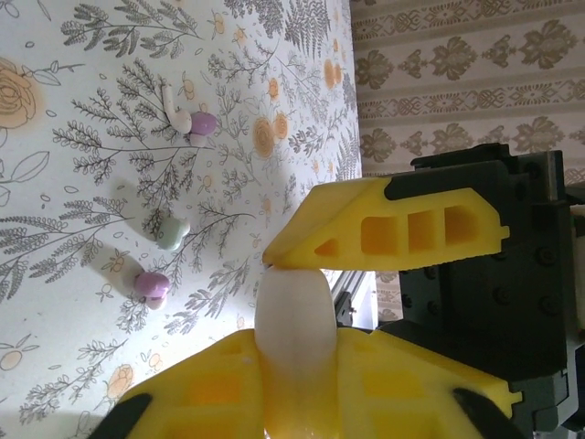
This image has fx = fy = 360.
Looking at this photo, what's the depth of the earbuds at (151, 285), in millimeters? 214 mm.
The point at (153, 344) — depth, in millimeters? 231 mm.
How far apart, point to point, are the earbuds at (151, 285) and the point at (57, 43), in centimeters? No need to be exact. 14 cm.
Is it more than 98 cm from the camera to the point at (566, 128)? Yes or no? No.
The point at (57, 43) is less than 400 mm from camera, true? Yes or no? Yes.
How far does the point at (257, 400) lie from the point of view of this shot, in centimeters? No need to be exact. 6 cm.
